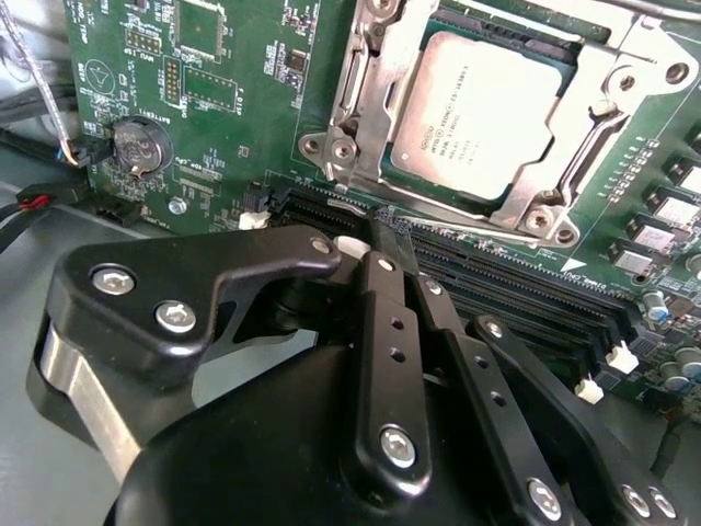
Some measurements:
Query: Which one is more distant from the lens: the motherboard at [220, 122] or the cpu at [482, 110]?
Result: motherboard
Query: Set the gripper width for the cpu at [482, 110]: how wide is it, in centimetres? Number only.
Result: 4.4
